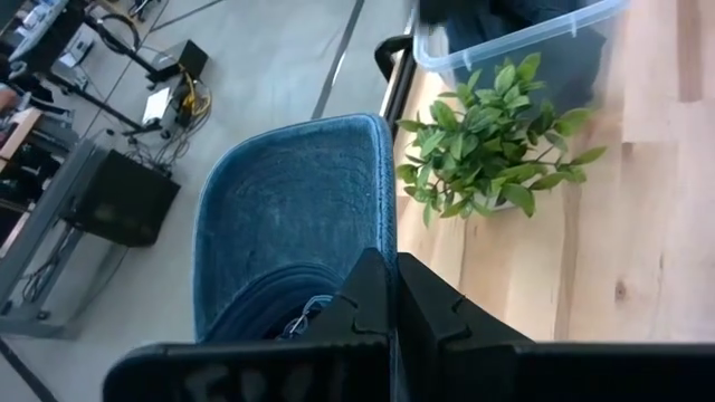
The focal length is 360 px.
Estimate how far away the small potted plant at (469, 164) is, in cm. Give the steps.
Actual size ≈ 15.2 cm
Edges: (415, 200), (554, 110)
Apparent size = √((554 − 415)² + (200 − 110)²) = 166 px
Depth = focal length × actual size ÷ apparent size = 360 × 15.2 ÷ 166 = 33.0 cm
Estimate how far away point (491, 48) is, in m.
0.379
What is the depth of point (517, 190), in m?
0.306
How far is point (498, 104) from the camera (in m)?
0.314
